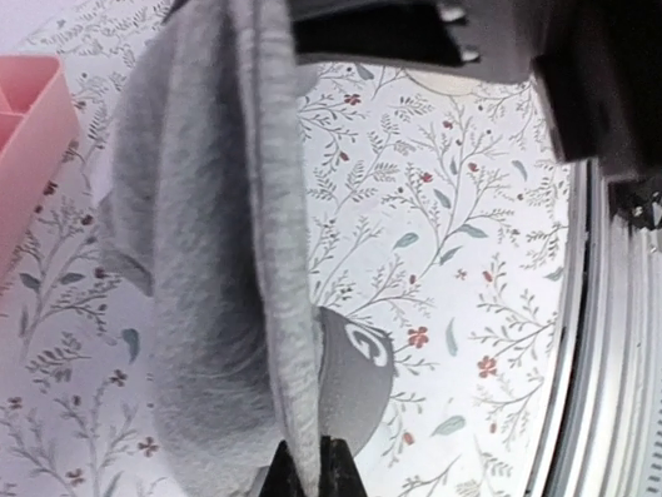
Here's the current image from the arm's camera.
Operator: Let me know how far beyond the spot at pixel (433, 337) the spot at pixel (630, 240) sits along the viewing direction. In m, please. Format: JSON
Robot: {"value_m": 0.075}
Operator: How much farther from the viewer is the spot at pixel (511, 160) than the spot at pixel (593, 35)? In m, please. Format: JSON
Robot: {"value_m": 0.372}
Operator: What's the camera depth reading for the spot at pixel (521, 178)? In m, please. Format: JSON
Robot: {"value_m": 0.412}
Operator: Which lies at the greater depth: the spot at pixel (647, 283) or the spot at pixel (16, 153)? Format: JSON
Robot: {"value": "spot at pixel (647, 283)"}
